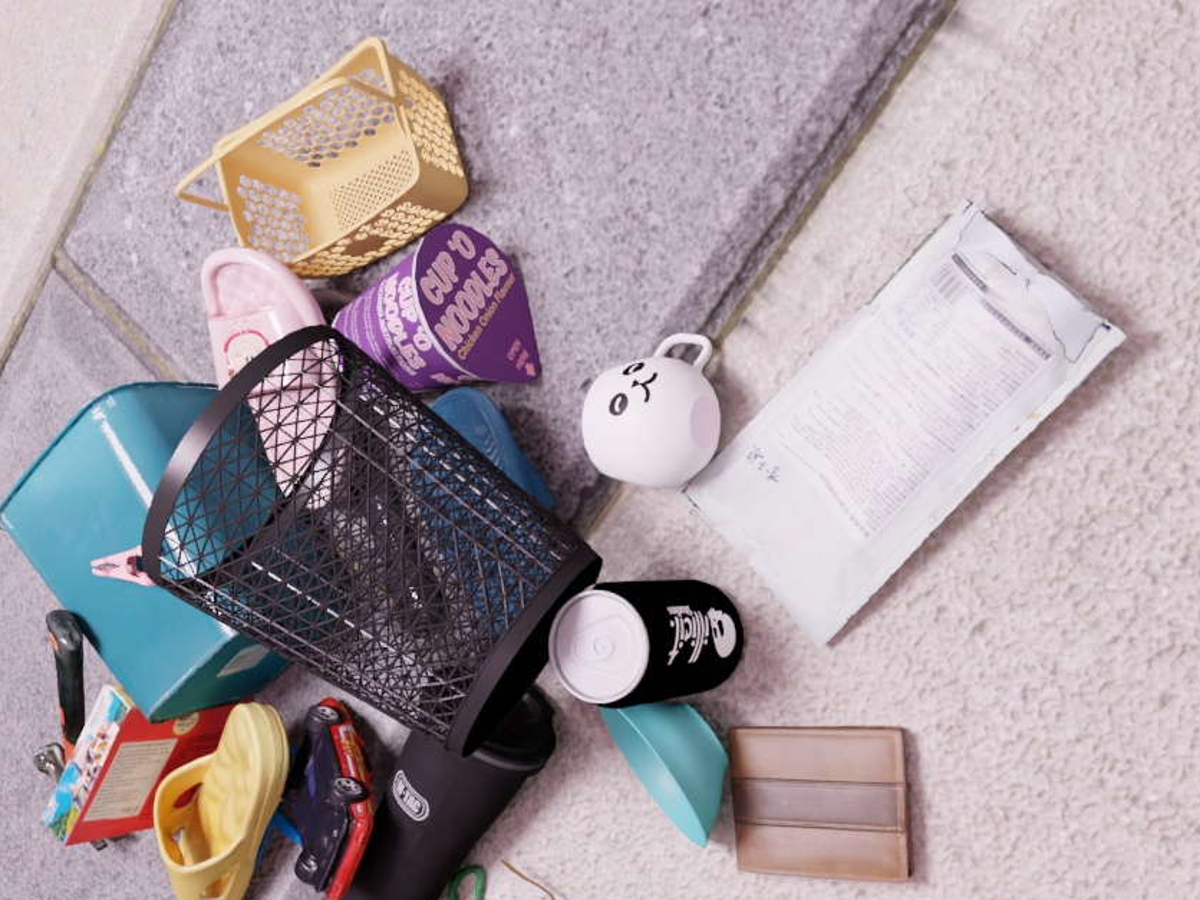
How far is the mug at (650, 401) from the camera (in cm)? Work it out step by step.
Edges: (671, 334), (671, 488)
Real size ≈ 10.7 cm
Apparent size = 488 − 334 = 154 px
Focal length ≈ 1320 px
Distance = focal length × real size ÷ apparent size = 1320 × 10.7 ÷ 154 = 91.7 cm
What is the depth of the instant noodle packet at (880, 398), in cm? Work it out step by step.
Edges: (1047, 268), (753, 567)
Real size ≈ 26.9 cm
Apparent size = √((1047 − 753)² + (567 − 268)²) = 419 px
Distance = focal length × real size ÷ apparent size = 1320 × 26.9 ÷ 419 = 84.7 cm
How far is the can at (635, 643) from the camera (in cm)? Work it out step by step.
Edges: (549, 649), (744, 636)
Real size ≈ 13.0 cm
Apparent size = √((744 − 549)² + (649 − 636)²) = 195 px
Distance = focal length × real size ÷ apparent size = 1320 × 13.0 ÷ 195 = 88.0 cm
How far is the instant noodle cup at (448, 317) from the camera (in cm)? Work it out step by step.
Edges: (331, 324), (534, 324)
Real size ≈ 15.7 cm
Apparent size = 534 − 331 = 203 px
Distance = focal length × real size ÷ apparent size = 1320 × 15.7 ÷ 203 = 102.1 cm
